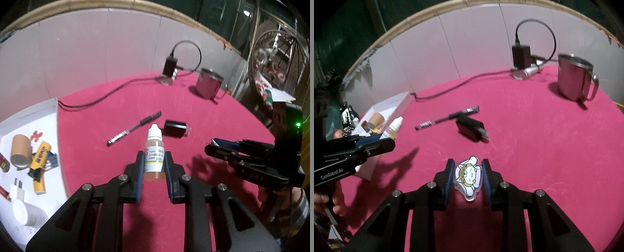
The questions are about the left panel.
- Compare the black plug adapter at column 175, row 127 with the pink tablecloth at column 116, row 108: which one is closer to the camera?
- the black plug adapter
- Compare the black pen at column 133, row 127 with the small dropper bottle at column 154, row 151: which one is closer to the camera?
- the small dropper bottle
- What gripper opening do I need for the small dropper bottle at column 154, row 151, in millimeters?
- 20 millimeters
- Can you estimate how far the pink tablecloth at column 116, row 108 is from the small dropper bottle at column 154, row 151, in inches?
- 8.0 inches
